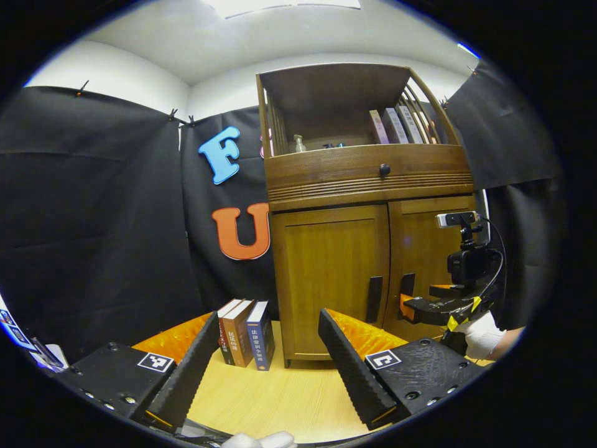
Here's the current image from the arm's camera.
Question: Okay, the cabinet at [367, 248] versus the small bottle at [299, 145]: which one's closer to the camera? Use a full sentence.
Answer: Of the cabinet at [367, 248] and the small bottle at [299, 145], the one in front from the camera's view is the cabinet.

